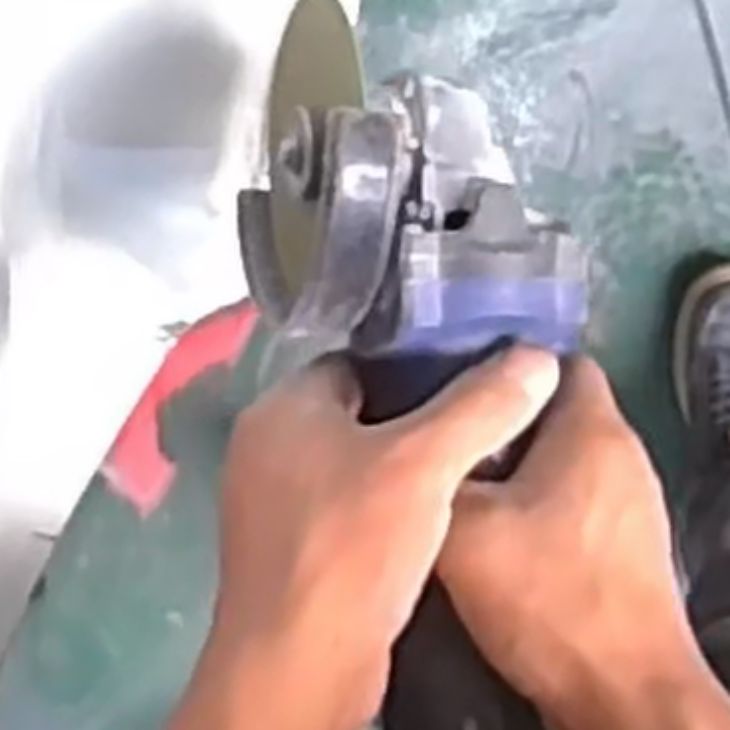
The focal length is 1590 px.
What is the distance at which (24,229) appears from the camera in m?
0.665

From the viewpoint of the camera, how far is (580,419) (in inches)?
19.91

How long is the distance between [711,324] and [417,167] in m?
0.817

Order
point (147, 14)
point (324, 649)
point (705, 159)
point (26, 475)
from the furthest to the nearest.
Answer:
point (705, 159) > point (26, 475) > point (147, 14) > point (324, 649)

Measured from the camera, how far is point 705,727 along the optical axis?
1.462 ft

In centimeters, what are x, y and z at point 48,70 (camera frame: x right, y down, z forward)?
(-11.4, -10.6, 57.5)

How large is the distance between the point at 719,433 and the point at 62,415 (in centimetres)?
57.5

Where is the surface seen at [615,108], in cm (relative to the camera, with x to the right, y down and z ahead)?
(20.8, -21.3, 130.6)

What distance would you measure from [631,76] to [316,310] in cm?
88.2

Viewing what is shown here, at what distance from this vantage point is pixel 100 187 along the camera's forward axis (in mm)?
831

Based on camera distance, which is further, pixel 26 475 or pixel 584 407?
pixel 26 475

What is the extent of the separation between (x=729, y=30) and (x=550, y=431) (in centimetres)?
88.1

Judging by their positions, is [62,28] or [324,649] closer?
[324,649]

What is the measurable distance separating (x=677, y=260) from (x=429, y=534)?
89.3 cm

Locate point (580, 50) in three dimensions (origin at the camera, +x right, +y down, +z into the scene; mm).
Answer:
(179, -261, 1305)

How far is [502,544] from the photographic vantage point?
18.68 inches

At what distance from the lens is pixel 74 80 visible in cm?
58.2

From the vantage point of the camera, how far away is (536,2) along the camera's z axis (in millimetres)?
1312

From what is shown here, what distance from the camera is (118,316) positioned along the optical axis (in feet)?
2.859

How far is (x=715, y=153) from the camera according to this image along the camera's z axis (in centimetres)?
130.7

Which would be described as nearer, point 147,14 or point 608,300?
point 147,14

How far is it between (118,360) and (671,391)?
22.62 inches

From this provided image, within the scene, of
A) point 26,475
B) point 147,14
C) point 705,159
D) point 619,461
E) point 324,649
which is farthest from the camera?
point 705,159
